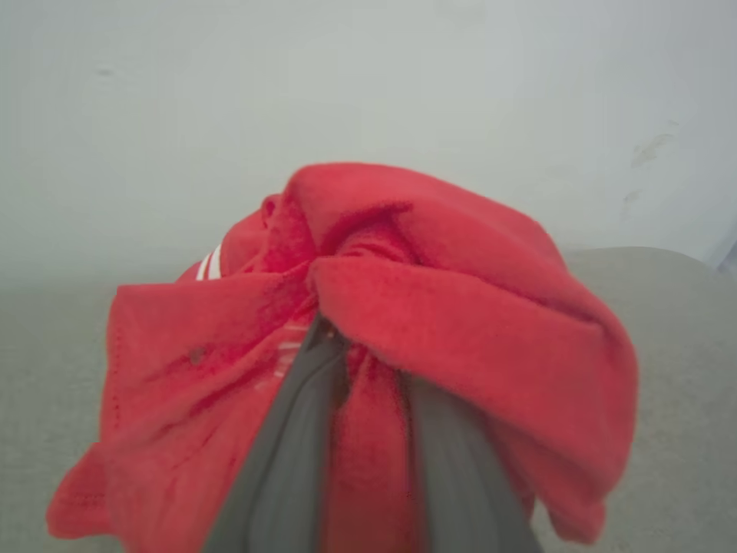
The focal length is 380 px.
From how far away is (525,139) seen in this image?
562 millimetres

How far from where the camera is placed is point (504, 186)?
1.974 ft

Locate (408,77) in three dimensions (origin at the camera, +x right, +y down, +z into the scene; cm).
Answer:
(5.0, -25.1, 46.1)

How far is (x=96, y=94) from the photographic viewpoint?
0.39m

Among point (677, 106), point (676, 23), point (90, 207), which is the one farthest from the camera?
point (677, 106)

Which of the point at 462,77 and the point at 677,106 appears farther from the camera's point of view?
the point at 677,106

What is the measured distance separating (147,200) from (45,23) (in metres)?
0.19

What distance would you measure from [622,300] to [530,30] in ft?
1.20

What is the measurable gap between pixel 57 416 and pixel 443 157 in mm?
504

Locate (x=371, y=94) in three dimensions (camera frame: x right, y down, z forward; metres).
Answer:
(0.003, -0.228, 0.462)

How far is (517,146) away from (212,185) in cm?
44.6

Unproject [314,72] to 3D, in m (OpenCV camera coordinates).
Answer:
(-0.064, -0.238, 0.430)

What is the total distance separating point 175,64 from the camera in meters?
0.39

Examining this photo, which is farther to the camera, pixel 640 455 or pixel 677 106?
pixel 677 106

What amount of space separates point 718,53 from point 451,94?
504mm

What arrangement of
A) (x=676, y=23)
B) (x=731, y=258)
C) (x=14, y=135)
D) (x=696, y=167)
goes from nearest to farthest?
(x=14, y=135) → (x=676, y=23) → (x=696, y=167) → (x=731, y=258)

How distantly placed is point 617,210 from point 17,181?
94.0 cm

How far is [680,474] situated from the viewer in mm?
247

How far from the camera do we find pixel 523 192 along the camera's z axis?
0.62 meters

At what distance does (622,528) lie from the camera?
0.21 metres

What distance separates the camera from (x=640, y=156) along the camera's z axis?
2.129 feet

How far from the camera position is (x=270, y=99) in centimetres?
43.4

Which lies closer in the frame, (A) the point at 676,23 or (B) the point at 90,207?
(B) the point at 90,207
